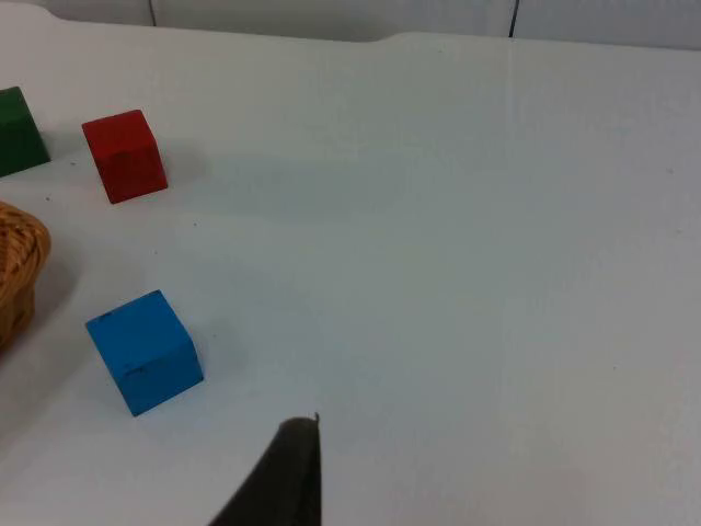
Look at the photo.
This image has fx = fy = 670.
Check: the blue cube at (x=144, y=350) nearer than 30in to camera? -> Yes
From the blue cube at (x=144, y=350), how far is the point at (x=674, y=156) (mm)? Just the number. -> 479
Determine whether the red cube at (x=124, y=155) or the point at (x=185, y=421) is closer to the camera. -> point at (x=185, y=421)
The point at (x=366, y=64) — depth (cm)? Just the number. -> 68.8
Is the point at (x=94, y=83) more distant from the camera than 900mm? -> No
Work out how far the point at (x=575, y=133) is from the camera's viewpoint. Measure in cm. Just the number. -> 61.7
